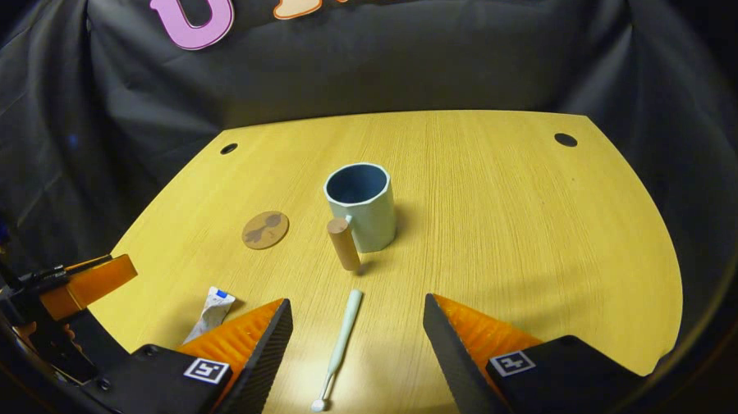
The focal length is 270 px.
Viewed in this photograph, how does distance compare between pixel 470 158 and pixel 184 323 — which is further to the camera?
pixel 470 158

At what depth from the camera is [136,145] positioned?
668 millimetres

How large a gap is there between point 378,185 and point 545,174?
29.0 centimetres

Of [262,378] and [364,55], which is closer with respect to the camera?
[262,378]

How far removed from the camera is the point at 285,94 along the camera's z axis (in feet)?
1.990

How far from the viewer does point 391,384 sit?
202mm

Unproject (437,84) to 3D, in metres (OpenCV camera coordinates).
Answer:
(0.165, -0.325, 0.545)

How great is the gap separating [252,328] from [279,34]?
0.655 m

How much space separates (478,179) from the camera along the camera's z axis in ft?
1.274

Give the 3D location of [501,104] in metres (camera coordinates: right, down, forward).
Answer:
(0.334, -0.282, 0.552)

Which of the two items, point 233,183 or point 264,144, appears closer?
point 233,183

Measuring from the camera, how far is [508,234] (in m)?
0.306

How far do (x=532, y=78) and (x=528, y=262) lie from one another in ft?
1.680

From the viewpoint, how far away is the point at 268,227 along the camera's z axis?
39.3 centimetres

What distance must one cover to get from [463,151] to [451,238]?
0.215 metres

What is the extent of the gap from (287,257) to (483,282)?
0.253 meters

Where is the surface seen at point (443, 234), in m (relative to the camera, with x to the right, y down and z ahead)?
(0.096, 0.040, 0.329)

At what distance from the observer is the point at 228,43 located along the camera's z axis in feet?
1.549

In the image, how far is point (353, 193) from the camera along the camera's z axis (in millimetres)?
341

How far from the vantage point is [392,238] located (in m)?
0.335

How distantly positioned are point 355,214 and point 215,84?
640 mm

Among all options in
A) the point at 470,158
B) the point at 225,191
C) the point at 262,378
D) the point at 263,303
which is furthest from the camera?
the point at 225,191

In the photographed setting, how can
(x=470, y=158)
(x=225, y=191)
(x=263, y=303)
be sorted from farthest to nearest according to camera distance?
(x=225, y=191), (x=470, y=158), (x=263, y=303)
